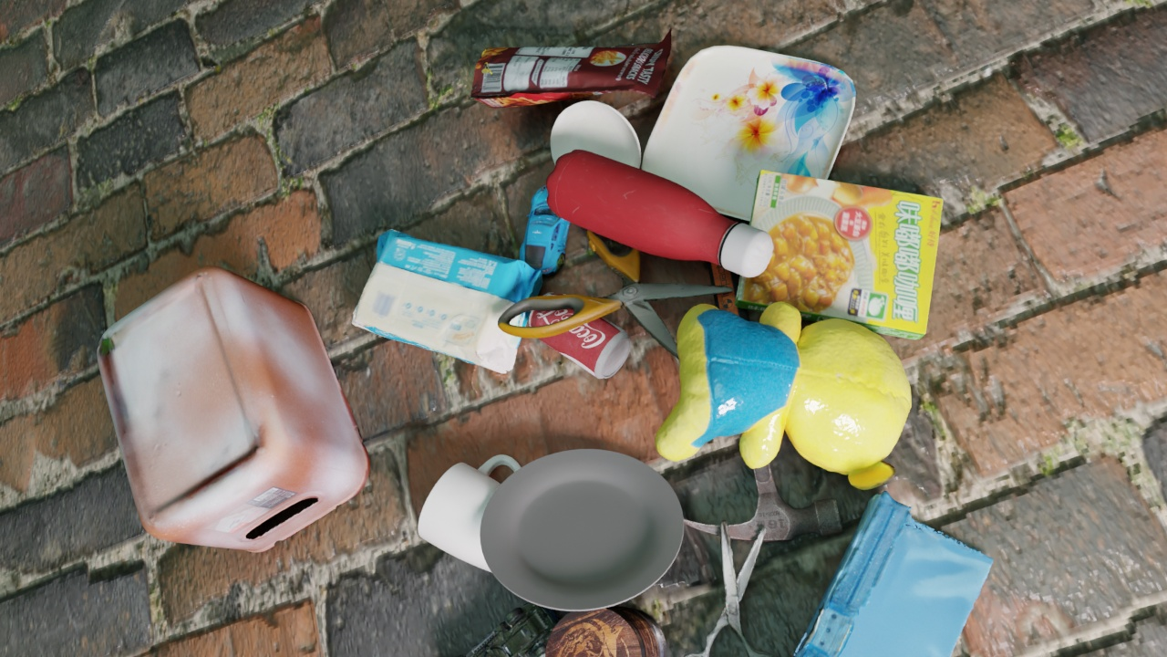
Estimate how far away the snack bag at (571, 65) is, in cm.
89.8
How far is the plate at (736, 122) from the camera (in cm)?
85.0
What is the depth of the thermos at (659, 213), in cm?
79.3
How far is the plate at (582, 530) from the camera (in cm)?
73.6
